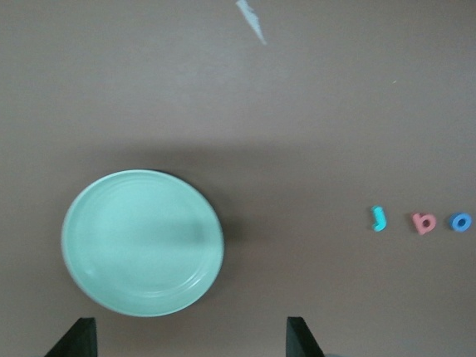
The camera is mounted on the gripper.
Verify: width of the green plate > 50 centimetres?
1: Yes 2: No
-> 2
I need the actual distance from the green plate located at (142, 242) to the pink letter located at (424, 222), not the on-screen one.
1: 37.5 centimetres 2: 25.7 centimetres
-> 1
